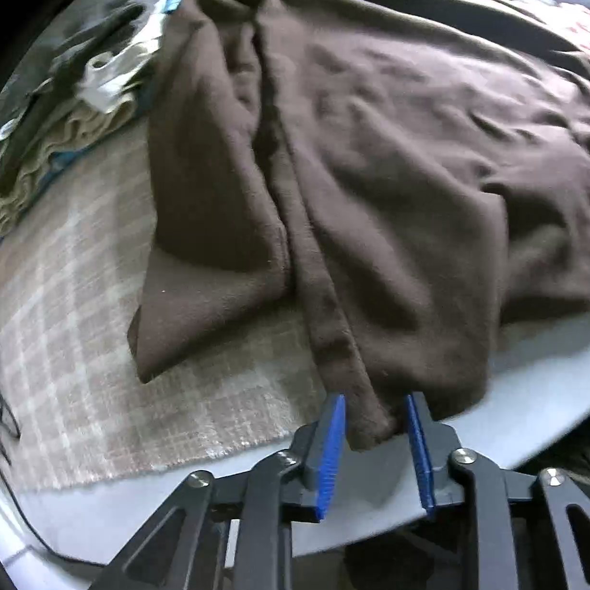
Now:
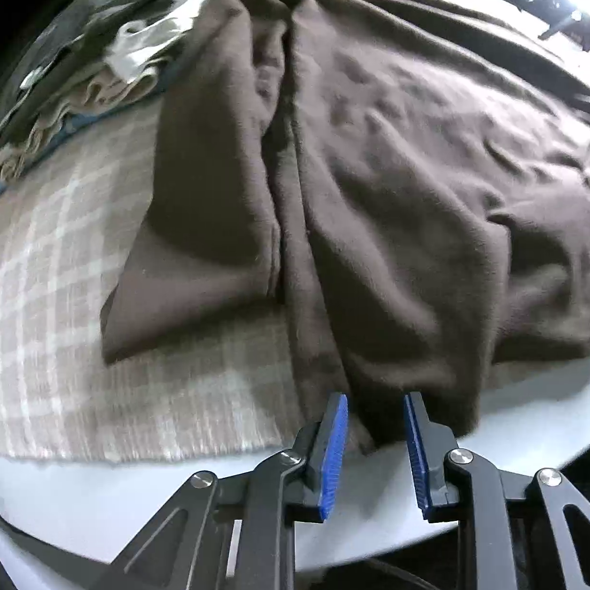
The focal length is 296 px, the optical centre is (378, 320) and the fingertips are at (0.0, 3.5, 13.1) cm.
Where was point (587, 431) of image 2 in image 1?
out of view
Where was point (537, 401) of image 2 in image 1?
[547, 358]
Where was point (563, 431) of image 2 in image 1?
[576, 387]
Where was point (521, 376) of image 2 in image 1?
[530, 335]
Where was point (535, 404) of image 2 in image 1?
[546, 362]
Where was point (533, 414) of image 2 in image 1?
[544, 372]
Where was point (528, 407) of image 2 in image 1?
[539, 364]
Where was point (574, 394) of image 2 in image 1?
[584, 348]
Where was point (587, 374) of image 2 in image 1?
out of view
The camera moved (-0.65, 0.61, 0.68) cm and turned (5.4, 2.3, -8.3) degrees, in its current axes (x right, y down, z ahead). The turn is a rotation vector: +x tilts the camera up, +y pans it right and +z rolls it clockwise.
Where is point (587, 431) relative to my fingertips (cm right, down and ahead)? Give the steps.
Same point in image 1: out of view, so can't triangulate
Depth by eye: about 16.3 cm
Right of the camera: about 15.1 cm
Down from the camera: about 8.0 cm
Offset = (right, down, depth) - fingertips = (15.1, 8.0, 16.3) - (0.0, 3.5, 13.1) = (15.1, 4.5, 3.2) cm
Between the fingers? no
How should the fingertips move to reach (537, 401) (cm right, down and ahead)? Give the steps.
Same point in image 1: (547, 358)
Lens distortion: too large to triangulate
Depth by eye: about 15.5 cm
Right of the camera: about 9.6 cm
Down from the camera: about 4.8 cm
Offset = (right, down, depth) - fingertips = (9.6, 4.8, 15.5) - (0.0, 3.5, 13.1) = (9.6, 1.3, 2.4) cm
Between the fingers? no
